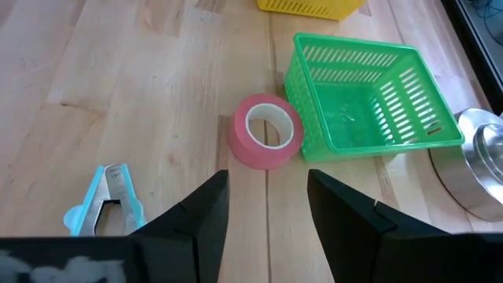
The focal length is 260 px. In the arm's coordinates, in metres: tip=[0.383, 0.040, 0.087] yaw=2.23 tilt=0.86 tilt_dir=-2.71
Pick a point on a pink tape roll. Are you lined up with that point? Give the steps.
Pink tape roll: at (262, 106)
Where the gripper would land if it went straight down: (231, 223)
Offset right in the picture ≈ 0.021 m
Offset up in the picture ≈ 0.094 m
Picture right, in the arm's axes = (cos(yaw), sin(yaw)) = (cos(2.23), sin(2.23)) = (-0.612, 0.790)
Picture up, in the arm's axes = (-sin(yaw), cos(yaw)) = (-0.790, -0.612)
Move = offset right × picture right + offset up × picture up = 0.021 × (-0.612, 0.790) + 0.094 × (-0.790, -0.612) = (-0.087, -0.041) m
Target = tip + move = (0.383, 0.040) + (-0.087, -0.041) = (0.296, -0.001) m
Length of the move = √((-0.087)² + (-0.041)²) = 0.096 m
Lined up (within 0.02 m)? 0.096 ≥ 0.02, so no
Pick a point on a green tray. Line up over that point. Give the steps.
Green tray: at (365, 98)
Where the gripper would land if it went straight down: (231, 223)
Offset right in the picture ≈ 0.155 m
Offset up in the picture ≈ 0.146 m
Picture right, in the arm's axes = (cos(yaw), sin(yaw)) = (cos(2.23), sin(2.23)) = (-0.612, 0.790)
Picture up, in the arm's axes = (-sin(yaw), cos(yaw)) = (-0.790, -0.612)
Move = offset right × picture right + offset up × picture up = 0.155 × (-0.612, 0.790) + 0.146 × (-0.790, -0.612) = (-0.210, 0.033) m
Target = tip + move = (0.383, 0.040) + (-0.210, 0.033) = (0.173, 0.073) m
Length of the move = √((-0.210)² + 0.033²) = 0.213 m
Lined up before the move (within 0.02 m)? 0.213 ≥ 0.02, so no
